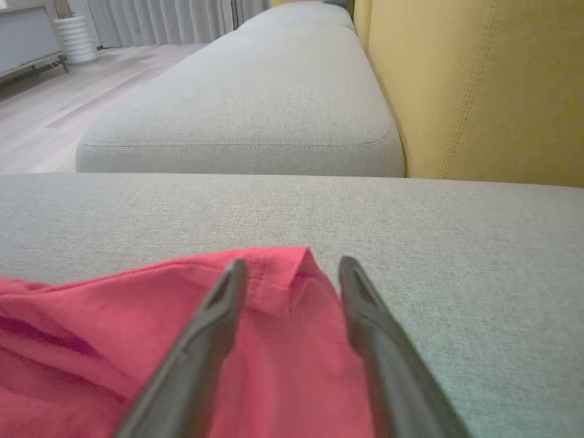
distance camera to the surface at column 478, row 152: 37.2 centimeters
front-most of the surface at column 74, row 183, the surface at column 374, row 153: the surface at column 74, row 183
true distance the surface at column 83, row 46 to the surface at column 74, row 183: 329.3 centimeters
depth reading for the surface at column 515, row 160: 36.2 centimeters
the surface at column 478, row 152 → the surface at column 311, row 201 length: 25.0 centimeters
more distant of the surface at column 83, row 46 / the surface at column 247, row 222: the surface at column 83, row 46
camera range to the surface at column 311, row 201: 25.6 centimeters
